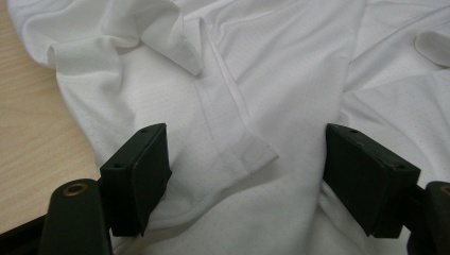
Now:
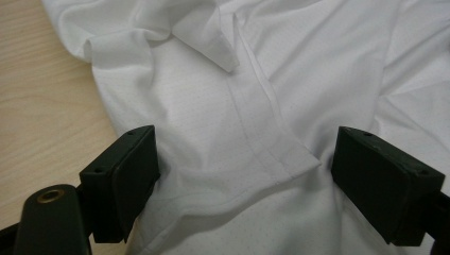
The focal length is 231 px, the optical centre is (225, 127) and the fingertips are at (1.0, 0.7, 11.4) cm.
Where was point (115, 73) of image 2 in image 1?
[79, 79]
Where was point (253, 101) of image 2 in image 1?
[219, 102]
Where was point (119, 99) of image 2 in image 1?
[83, 104]
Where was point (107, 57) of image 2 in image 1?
[72, 63]
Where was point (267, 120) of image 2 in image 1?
[233, 119]
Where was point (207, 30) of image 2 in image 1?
[172, 35]
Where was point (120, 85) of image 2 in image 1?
[85, 90]
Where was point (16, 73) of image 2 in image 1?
out of view
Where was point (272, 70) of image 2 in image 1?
[240, 71]
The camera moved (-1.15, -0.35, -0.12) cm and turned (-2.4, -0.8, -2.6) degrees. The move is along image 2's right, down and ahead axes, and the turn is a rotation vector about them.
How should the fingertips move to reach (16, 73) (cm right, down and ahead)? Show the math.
In image 1: out of view, so can't triangulate
Estimated depth ≈ 13.8 cm
Right of the camera = (x - centre x) * depth / focal length = (16 - 225) * 13.8 / 231 = -12.5 cm
Down from the camera = (y - centre y) * depth / focal length = (73 - 127) * 13.8 / 231 = -3.2 cm
Offset = (right, down, depth) - fingertips = (-12.5, -3.2, 13.8) - (1.0, 0.7, 11.4) = (-13.5, -3.9, 2.4) cm
Between the fingers? no
